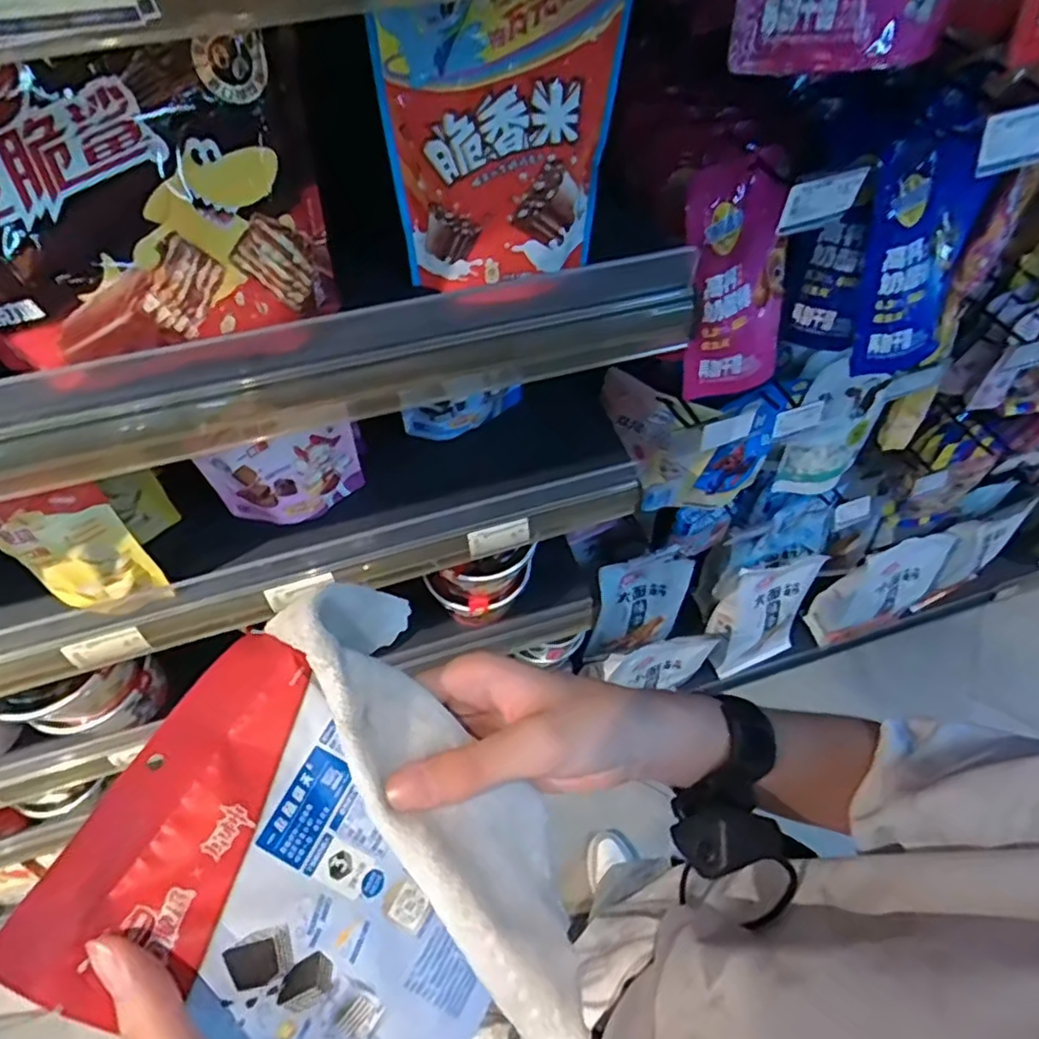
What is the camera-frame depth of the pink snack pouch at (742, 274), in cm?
58.9
